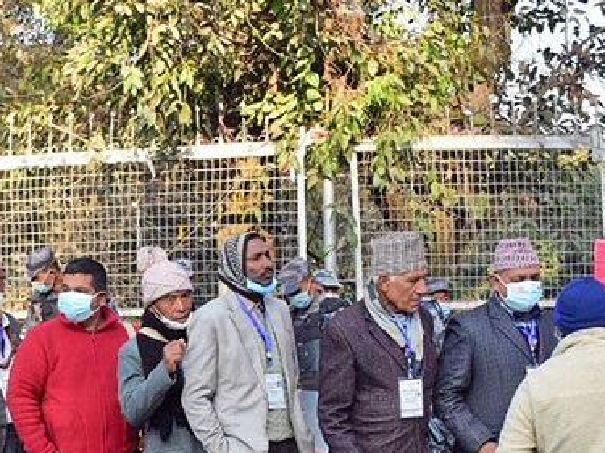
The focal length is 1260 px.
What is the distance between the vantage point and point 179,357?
18.5 ft

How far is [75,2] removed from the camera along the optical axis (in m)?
9.92

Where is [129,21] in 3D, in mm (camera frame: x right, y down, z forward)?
(-1330, -1576, 9734)

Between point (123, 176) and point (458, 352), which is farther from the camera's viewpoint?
point (123, 176)

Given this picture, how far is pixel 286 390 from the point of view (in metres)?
5.91

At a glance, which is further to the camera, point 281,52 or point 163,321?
point 281,52

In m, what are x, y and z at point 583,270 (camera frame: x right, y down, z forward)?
(2.12, 0.34, 9.91)

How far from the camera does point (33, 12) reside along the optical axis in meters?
13.5

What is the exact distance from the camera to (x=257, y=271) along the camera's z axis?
594 centimetres

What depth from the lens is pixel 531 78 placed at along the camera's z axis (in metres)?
11.7

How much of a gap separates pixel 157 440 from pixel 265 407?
578 millimetres

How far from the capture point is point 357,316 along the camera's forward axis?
5.77 metres

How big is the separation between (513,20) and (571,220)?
2.53 meters

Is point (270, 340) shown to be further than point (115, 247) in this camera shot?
No

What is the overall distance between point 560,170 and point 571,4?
239cm

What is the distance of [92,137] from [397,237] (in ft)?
15.7

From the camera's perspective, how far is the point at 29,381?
6027 mm

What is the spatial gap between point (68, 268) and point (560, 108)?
6135 mm

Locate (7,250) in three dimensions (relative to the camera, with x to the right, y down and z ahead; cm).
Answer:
(-237, 19, 996)

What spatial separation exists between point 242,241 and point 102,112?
5.05 meters

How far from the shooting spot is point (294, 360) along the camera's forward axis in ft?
19.9
